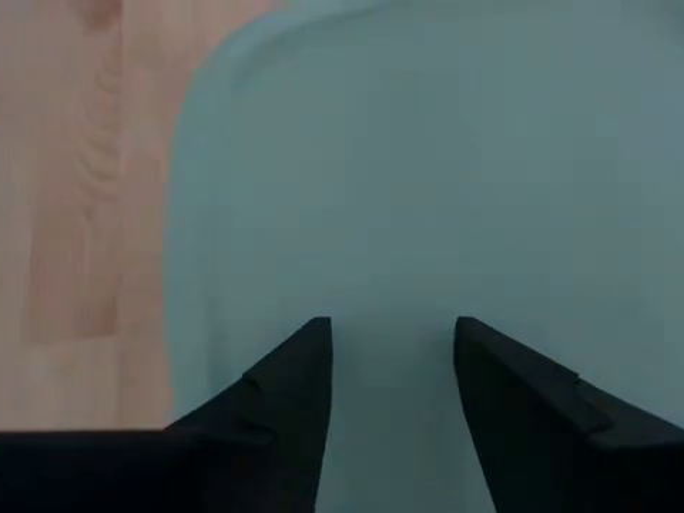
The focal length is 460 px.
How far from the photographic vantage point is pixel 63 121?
0.22 meters

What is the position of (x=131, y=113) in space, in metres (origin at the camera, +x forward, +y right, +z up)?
(0.220, -0.100, 0.068)

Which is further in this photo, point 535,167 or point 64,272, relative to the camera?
point 64,272

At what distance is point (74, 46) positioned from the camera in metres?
0.23

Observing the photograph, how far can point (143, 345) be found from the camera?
193 mm

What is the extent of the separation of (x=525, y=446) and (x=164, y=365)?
0.514 feet

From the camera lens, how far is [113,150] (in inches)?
8.51

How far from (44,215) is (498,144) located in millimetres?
199

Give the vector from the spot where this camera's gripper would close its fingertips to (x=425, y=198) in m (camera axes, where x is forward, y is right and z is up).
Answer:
(0.054, 0.017, 0.039)

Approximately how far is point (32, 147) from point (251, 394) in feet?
0.71

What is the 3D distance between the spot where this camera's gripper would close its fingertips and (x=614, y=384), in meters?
0.08

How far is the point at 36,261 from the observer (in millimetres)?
208

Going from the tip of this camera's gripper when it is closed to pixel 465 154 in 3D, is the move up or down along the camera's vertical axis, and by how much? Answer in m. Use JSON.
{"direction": "up", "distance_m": 0.055}

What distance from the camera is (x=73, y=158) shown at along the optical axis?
218 millimetres

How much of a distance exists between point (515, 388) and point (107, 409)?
0.568ft

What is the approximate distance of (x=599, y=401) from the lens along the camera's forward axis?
0.216 ft

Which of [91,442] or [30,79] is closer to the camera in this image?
[91,442]

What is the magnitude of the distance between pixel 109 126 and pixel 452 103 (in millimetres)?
160

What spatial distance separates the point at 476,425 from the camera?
0.298 feet

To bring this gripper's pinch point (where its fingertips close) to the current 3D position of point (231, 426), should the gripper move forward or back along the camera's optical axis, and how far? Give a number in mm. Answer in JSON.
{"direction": "back", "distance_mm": 50}

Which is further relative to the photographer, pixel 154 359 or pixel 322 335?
pixel 154 359

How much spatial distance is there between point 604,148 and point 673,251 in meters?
0.04

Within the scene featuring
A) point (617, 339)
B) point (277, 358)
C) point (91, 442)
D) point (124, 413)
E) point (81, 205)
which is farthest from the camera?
point (81, 205)

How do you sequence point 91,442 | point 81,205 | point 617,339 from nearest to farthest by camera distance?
1. point 91,442
2. point 617,339
3. point 81,205

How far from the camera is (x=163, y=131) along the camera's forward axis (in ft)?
0.70

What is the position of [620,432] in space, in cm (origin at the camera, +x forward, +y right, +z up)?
(5.7, 3.5, -2.2)

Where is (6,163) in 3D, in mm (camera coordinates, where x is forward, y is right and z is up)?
(222, -161, 45)
